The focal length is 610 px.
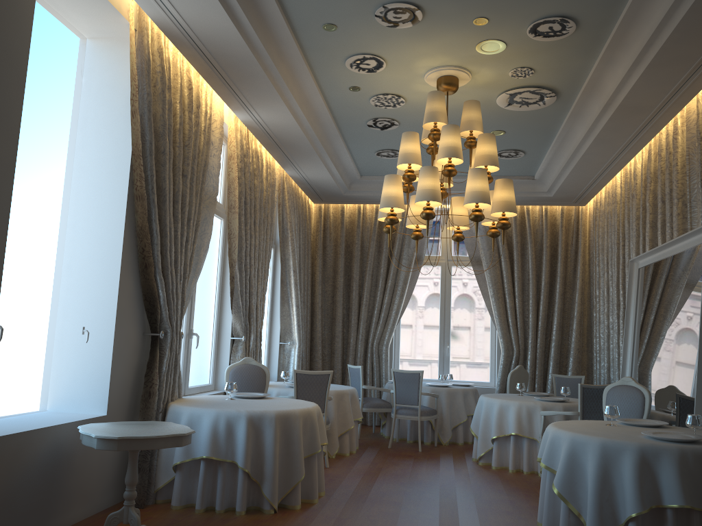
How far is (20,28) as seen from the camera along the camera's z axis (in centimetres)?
387

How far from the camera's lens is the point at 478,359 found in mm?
17438

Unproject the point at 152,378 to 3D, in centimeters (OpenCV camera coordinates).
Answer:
(-177, 103, 541)

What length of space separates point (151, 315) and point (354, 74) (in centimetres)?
330

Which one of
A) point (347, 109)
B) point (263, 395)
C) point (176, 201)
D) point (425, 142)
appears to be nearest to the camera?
point (176, 201)

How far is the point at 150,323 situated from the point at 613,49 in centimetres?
500

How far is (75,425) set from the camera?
4.55 m

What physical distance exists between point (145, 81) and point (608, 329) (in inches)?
303

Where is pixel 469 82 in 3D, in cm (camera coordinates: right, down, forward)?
(130, -197, 664)

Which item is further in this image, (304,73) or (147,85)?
(304,73)

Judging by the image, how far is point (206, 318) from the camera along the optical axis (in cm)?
792

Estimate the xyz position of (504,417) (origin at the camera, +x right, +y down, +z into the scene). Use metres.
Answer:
(1.88, 1.90, 7.45)

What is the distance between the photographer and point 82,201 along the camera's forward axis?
5266 millimetres

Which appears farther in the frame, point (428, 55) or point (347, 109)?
point (347, 109)

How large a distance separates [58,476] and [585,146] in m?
6.91

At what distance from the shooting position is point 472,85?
6708 millimetres

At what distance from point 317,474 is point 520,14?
14.9 feet

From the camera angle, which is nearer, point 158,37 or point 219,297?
point 158,37

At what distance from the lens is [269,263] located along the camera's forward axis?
8733mm

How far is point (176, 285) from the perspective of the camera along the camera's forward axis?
18.8ft

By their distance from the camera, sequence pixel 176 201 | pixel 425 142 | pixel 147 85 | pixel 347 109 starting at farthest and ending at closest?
pixel 347 109 > pixel 425 142 > pixel 176 201 > pixel 147 85

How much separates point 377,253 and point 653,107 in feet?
19.2

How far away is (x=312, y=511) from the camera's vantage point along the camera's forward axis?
17.0 feet
